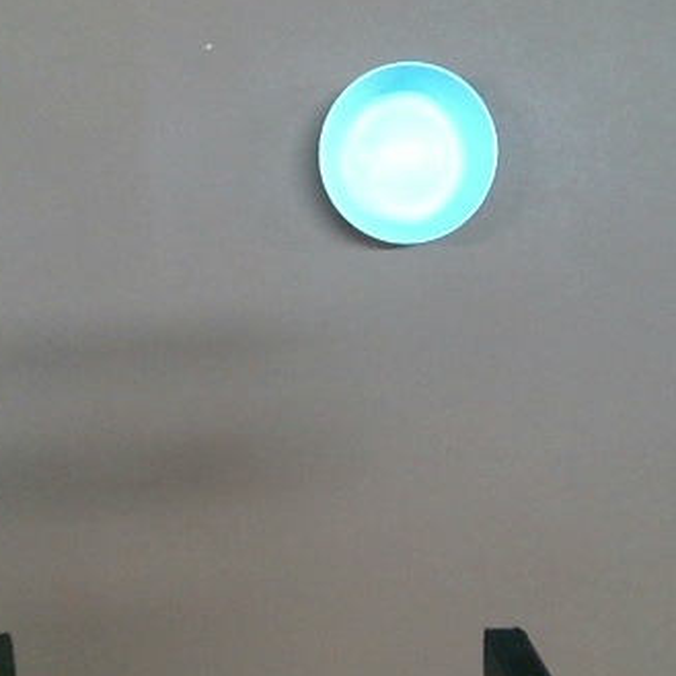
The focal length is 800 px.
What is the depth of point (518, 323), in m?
0.593
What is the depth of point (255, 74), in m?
0.567
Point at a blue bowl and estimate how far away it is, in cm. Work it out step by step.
Position in the image: (409, 144)
Endpoints: (407, 62), (407, 243)
Apparent size = 243 − 62 = 181 px
Actual size ≈ 12.4 cm
Distance = focal length × actual size ÷ apparent size = 800 × 12.4 ÷ 181 = 54.8 cm
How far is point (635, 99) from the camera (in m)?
0.565
